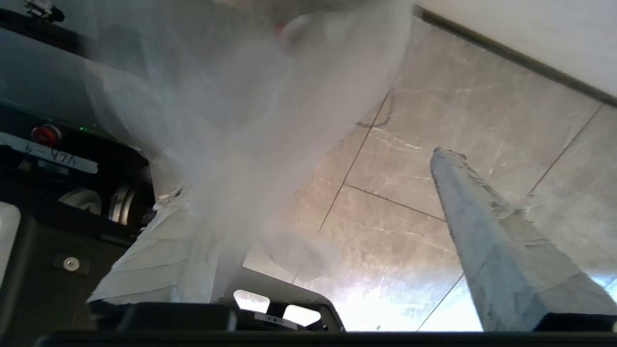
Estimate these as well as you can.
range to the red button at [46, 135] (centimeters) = 42.7
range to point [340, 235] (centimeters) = 75.9
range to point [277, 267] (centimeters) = 81.2
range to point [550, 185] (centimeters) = 68.8
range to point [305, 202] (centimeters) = 72.3
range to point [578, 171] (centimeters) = 67.3
